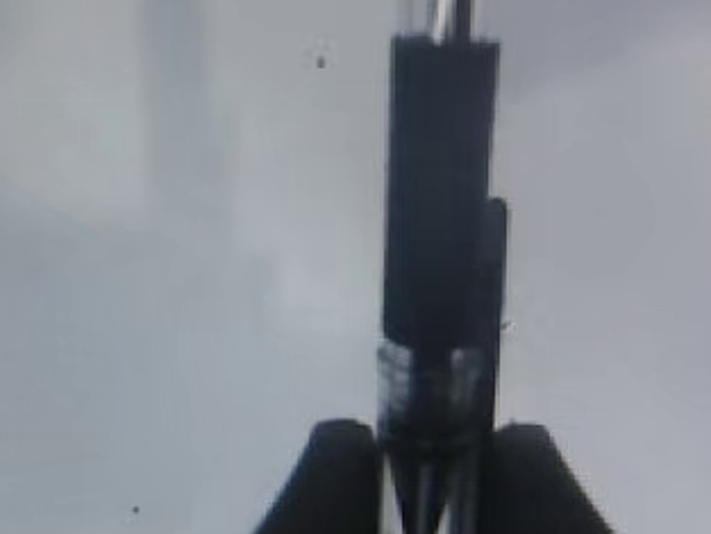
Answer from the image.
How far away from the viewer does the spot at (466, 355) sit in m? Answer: 0.107 metres
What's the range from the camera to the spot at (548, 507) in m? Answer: 0.098 metres
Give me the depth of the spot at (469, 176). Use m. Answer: 0.101 metres
